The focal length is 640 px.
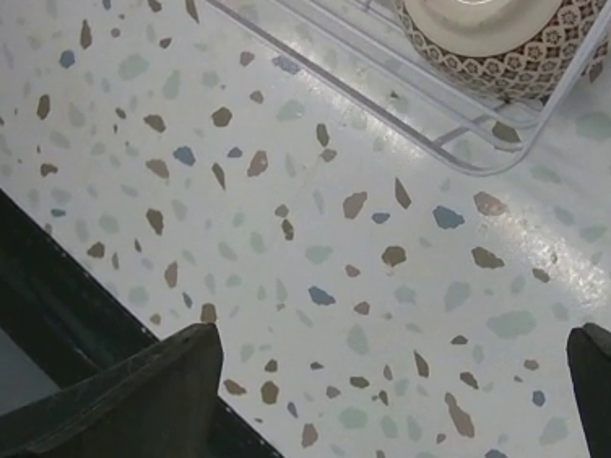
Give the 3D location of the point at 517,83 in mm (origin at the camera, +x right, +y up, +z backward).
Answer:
(95, 66, -281)

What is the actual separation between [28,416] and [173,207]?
14.87 inches

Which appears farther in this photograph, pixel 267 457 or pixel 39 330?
pixel 39 330

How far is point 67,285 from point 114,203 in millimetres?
91

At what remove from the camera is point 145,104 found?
462 millimetres

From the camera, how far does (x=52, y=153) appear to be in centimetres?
52.1

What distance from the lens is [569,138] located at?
1.038ft

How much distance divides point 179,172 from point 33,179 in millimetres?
150

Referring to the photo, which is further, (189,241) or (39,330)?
(39,330)

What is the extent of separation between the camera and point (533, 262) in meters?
0.338

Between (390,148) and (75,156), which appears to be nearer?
(390,148)

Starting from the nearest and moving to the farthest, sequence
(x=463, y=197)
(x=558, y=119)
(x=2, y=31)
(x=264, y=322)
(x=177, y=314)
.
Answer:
(x=558, y=119), (x=463, y=197), (x=264, y=322), (x=177, y=314), (x=2, y=31)

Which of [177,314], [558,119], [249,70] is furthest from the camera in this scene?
[177,314]

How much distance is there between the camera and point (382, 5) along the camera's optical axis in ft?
1.170

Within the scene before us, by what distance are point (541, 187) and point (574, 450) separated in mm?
154

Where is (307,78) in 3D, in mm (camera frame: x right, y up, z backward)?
(2, 90, -391)

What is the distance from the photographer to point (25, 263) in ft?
1.837

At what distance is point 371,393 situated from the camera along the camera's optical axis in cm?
41.0

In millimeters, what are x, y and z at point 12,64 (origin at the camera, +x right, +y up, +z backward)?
(-220, 124, -524)

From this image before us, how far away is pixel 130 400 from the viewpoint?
0.105 metres

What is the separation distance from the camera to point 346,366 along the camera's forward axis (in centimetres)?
41.6

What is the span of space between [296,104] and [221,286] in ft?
0.462

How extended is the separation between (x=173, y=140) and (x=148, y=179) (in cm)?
3.7
